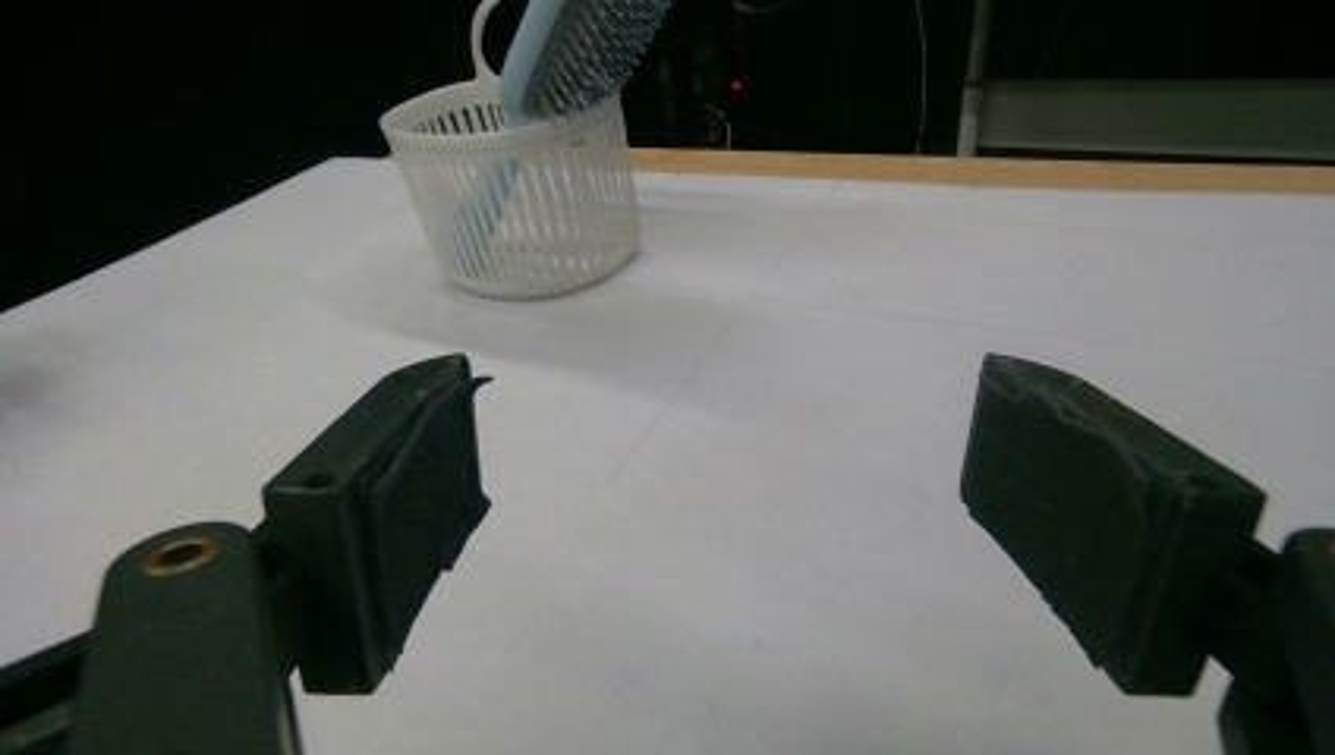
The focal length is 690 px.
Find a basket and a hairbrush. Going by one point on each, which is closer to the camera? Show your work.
Basket: pixel (517, 199), depth ≈ 33.2 cm
Hairbrush: pixel (577, 39), depth ≈ 29.0 cm
Depths: 29.0 < 33.2
Closer: hairbrush
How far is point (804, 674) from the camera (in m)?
0.183
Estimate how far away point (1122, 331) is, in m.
0.277
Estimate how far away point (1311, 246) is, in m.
0.303
